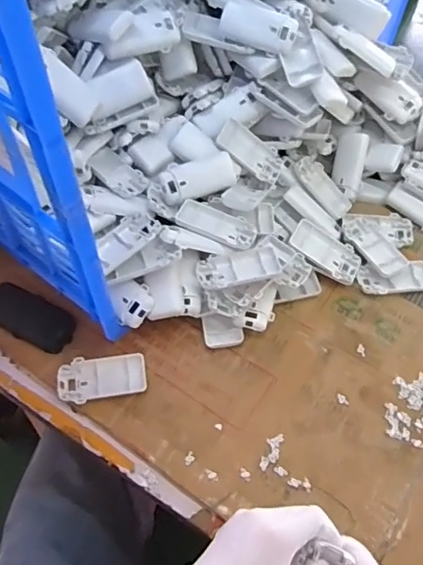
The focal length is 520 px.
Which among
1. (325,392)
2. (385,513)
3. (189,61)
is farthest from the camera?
(189,61)

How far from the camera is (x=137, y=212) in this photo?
613 millimetres

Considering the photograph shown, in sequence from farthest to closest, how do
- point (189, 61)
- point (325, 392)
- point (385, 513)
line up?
point (189, 61) > point (325, 392) > point (385, 513)

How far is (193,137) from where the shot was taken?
65.3cm

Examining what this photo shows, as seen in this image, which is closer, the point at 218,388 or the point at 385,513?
the point at 385,513

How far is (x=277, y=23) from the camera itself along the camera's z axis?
617mm

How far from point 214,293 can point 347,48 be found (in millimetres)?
355

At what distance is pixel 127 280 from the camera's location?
585mm

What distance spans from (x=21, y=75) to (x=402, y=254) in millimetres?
501

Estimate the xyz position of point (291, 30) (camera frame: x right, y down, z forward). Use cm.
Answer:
(9.5, -29.9, 62.2)

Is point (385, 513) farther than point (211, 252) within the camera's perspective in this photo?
No

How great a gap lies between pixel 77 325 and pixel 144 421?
0.141 meters

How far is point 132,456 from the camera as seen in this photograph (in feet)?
1.813

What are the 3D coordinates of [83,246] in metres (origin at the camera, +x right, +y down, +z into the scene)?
(-0.109, -0.030, 0.449)

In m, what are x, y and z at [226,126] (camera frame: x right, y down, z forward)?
(0.020, -0.195, 0.654)

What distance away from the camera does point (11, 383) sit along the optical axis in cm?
59.5

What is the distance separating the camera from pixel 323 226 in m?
0.659

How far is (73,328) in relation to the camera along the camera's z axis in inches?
24.41

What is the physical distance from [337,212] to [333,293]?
0.122 meters

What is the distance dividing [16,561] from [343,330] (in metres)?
0.449

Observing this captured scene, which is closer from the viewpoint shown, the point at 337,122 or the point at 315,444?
the point at 315,444

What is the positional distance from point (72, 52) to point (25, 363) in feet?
1.227

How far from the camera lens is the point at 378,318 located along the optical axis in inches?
24.93
